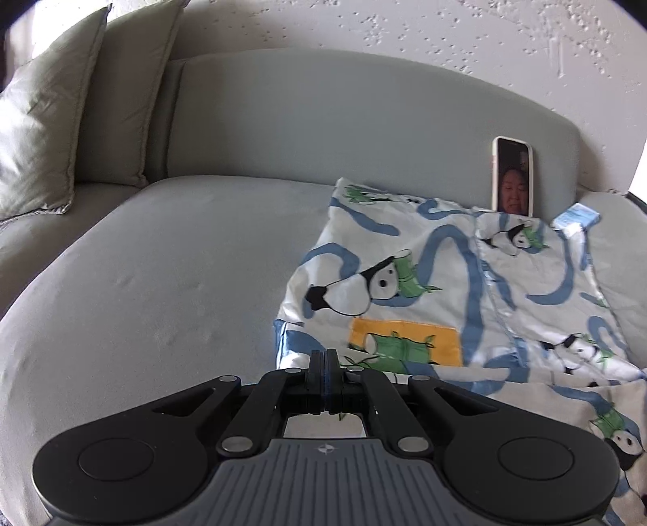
depth order the surface at (426, 171) vs the grey sofa seat seen at (161, 263) - farther = the surface at (426, 171)
which farther the surface at (227, 325) or the surface at (478, 296) = the surface at (478, 296)
camera-to-surface at (251, 95) distance = 51 cm
the surface at (572, 294) z-depth = 32 cm
the surface at (497, 425) camera depth = 6 cm
depth reading for the surface at (154, 249) = 31 cm
